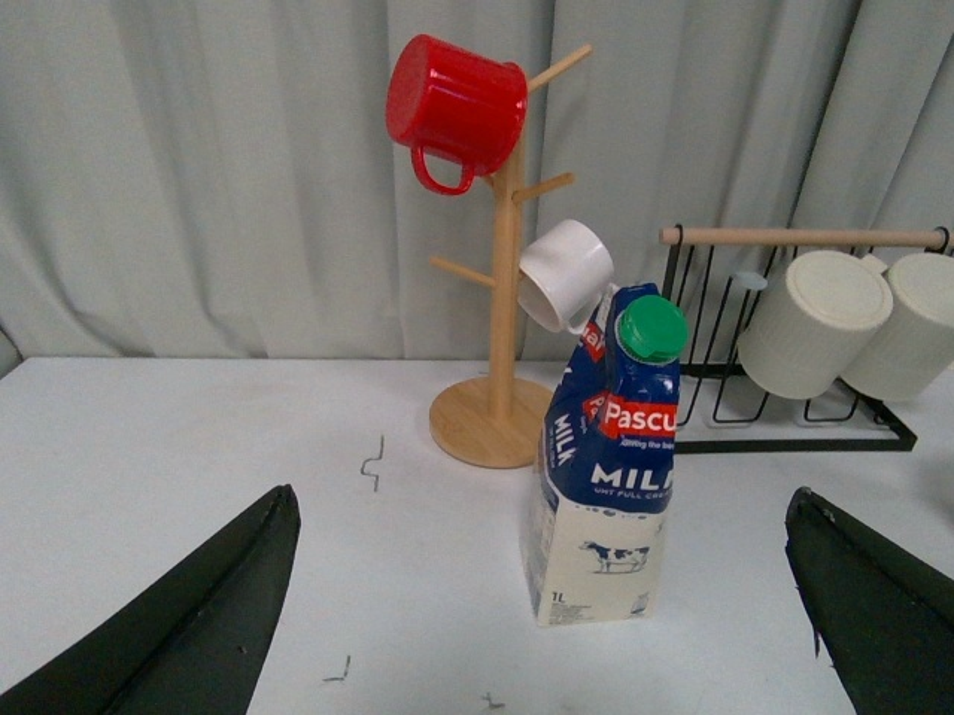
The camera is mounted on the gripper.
- As the gripper's camera sees it, which way, up or down, to aim at the red mug?
- Up.
- Is 40 inches more than the distance from the fingertips to the cup @ column 568, row 264?
- Yes.
- Which way is the red mug from the fingertips, left or right, and how far?
- 0.8 inches to the left.
- Range to the red mug?
- 13.8 inches.
